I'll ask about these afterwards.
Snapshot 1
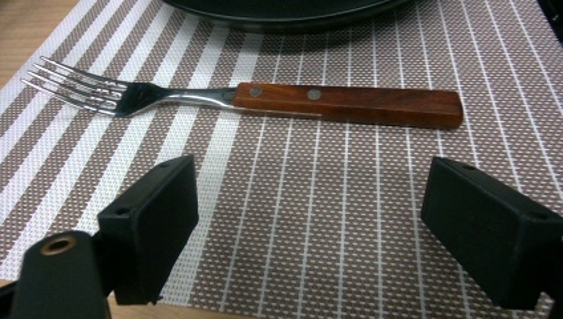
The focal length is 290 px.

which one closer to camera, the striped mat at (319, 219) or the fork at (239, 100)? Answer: striped mat
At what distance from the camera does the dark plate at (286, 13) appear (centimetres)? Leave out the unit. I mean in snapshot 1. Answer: 14.2
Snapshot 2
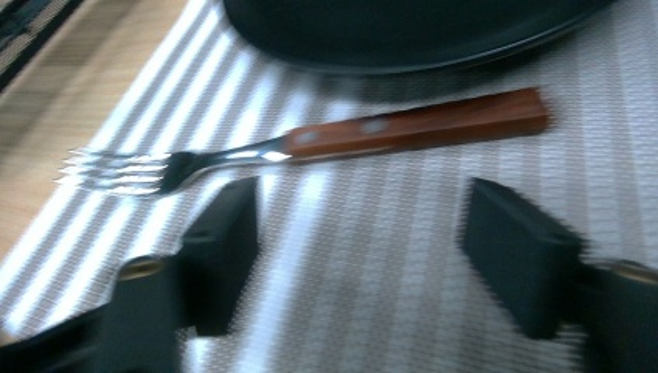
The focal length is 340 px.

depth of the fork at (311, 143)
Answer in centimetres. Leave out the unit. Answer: 13.3
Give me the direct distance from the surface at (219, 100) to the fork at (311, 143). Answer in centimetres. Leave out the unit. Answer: 7.3
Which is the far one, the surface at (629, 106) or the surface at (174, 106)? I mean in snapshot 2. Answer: surface at (174, 106)
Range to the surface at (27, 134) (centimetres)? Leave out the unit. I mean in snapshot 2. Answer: 21.8
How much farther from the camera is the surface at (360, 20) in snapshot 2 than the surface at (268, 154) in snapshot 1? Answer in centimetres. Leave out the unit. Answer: 3.9
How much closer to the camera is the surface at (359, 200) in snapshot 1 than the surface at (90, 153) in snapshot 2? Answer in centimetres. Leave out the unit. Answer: 7.7
